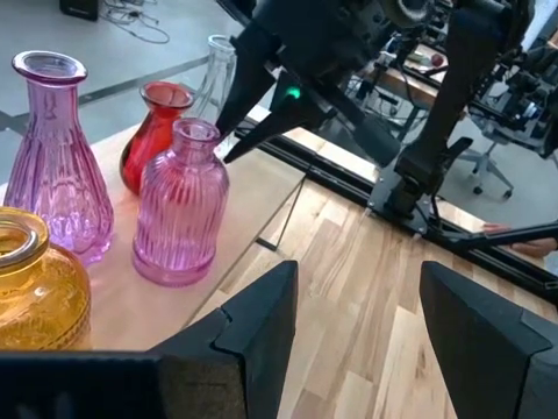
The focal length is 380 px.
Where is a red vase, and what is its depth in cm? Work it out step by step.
Location: (169, 99)
Opposite edges: (123, 181), (172, 84)
Size in the image = √((172 − 123)² + (181 − 84)²) = 109 px
Actual size ≈ 9.7 cm
Distance from the camera = focal length × actual size ÷ size in the image = 380 × 9.7 ÷ 109 = 33.8 cm
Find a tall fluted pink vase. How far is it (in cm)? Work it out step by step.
Location: (184, 175)
Opposite edges: (140, 196), (223, 207)
Size in the image = √((223 − 140)² + (207 − 196)²) = 84 px
Actual size ≈ 5.6 cm
Distance from the camera = focal length × actual size ÷ size in the image = 380 × 5.6 ÷ 84 = 25.3 cm
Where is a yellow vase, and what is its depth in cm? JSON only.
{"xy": [21, 278], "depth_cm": 14.8}
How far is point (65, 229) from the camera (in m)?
0.26
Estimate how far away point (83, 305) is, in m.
0.17
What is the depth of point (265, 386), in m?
0.07
